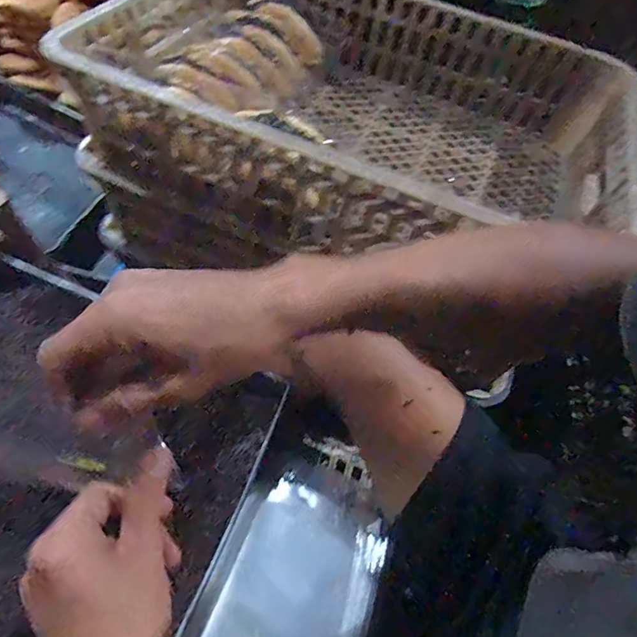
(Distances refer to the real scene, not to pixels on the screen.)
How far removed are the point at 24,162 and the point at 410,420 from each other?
110.3 cm

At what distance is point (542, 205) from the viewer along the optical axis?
60.4 cm

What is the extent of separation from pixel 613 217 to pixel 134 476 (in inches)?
18.68

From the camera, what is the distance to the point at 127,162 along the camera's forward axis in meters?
0.510

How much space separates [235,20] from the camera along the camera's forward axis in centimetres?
63.8

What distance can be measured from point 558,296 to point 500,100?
536mm

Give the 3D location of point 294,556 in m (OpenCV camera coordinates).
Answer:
(-0.025, 0.235, 0.463)

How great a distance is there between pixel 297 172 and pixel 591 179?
397 mm

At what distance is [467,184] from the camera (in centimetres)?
62.1

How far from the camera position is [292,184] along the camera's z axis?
0.439 meters

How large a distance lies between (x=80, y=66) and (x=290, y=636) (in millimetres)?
562

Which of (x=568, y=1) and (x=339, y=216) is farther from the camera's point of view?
(x=568, y=1)

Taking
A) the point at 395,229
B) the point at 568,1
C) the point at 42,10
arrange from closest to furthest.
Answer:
the point at 395,229
the point at 568,1
the point at 42,10

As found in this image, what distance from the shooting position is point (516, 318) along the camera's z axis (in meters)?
0.321

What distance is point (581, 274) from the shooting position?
27.2 cm

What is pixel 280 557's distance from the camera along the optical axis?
18.16 inches

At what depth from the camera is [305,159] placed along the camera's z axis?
40.4 centimetres

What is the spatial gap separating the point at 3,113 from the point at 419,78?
0.977 meters

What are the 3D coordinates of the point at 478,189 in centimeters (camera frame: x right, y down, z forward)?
(22.0, -17.8, 62.1)

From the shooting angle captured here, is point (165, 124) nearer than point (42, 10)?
Yes

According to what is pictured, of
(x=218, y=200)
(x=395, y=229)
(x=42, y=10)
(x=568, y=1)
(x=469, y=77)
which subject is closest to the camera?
(x=395, y=229)

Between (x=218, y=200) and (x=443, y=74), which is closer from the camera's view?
(x=218, y=200)

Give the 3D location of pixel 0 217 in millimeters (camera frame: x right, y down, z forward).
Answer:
(-431, -137, 599)
